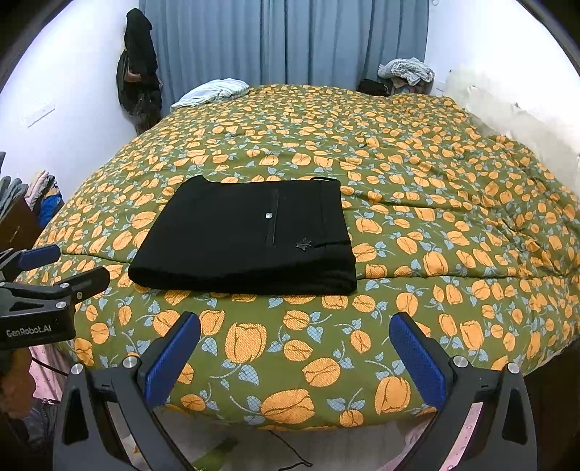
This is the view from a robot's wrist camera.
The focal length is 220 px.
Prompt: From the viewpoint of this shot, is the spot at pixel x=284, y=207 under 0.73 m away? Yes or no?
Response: Yes

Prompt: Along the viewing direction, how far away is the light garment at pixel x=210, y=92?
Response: Roughly 1.090 m

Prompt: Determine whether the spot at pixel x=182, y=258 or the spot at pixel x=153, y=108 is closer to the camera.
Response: The spot at pixel x=182, y=258

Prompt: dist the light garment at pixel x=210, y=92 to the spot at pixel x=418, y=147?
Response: Roughly 1.235 m

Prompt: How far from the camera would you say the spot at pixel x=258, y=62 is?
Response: Roughly 1.711 m

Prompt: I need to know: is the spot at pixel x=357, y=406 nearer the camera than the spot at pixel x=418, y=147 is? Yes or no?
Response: Yes

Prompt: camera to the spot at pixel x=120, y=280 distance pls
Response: Roughly 0.273 m

